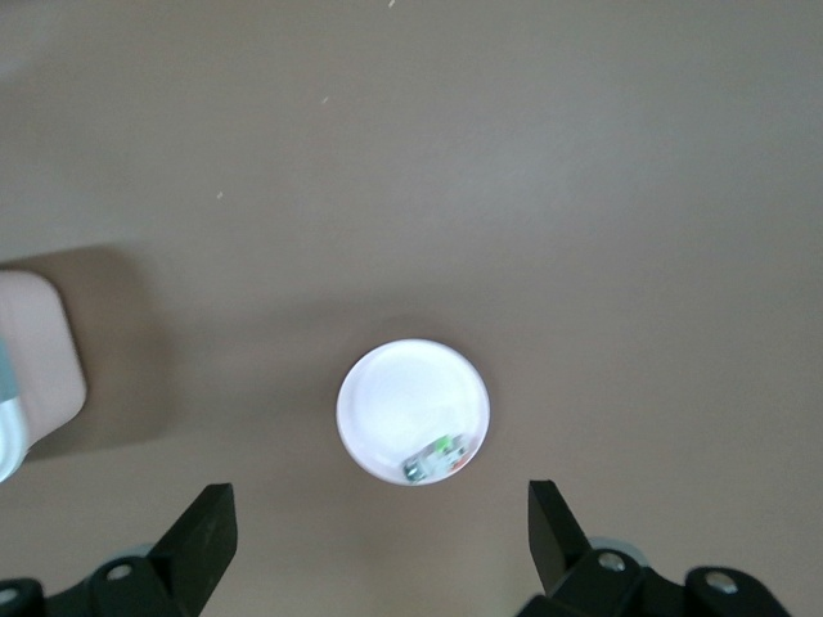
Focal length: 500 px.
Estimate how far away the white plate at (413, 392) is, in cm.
61.2
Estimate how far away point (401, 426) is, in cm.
62.2
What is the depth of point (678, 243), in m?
0.58
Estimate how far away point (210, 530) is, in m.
0.13
